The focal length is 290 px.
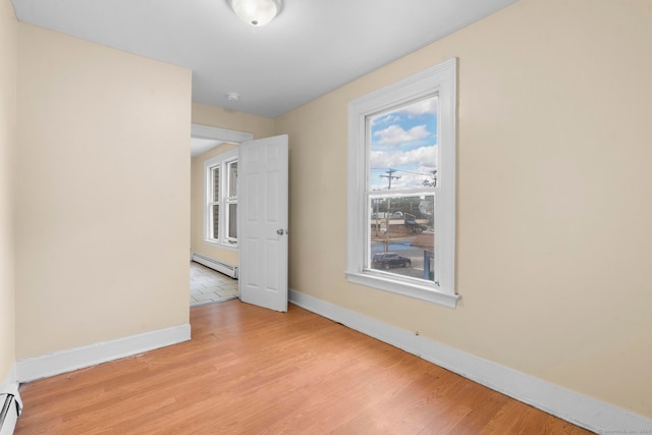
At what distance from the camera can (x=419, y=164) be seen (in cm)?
262

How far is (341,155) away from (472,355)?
7.40 ft

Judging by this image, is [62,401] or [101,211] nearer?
[62,401]

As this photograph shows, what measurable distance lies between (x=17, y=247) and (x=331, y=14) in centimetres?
284

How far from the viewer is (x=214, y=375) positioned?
7.18 ft

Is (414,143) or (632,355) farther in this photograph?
(414,143)

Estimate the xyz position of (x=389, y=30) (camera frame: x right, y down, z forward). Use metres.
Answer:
(0.49, -1.45, 2.22)

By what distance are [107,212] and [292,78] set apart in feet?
7.06

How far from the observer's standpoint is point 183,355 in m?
2.52

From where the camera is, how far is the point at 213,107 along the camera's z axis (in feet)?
12.5

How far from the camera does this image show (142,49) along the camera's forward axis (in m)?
2.48

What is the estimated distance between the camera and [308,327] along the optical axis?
3.12 metres

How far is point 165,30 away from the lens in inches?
87.0

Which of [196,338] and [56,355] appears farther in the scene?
[196,338]

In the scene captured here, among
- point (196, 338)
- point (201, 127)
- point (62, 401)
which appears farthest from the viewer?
point (201, 127)

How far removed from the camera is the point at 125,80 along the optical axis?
2.52 metres

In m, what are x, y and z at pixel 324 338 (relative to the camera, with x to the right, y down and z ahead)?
(-0.02, 1.20, 2.84)

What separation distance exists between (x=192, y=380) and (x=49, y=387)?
976 mm

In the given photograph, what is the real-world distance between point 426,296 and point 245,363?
1.61 metres

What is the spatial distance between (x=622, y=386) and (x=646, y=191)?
106 cm

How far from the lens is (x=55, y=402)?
1870 millimetres

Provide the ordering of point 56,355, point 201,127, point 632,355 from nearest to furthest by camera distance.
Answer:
point 632,355, point 56,355, point 201,127

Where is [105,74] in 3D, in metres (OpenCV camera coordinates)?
(-1.87, -1.21, 2.43)
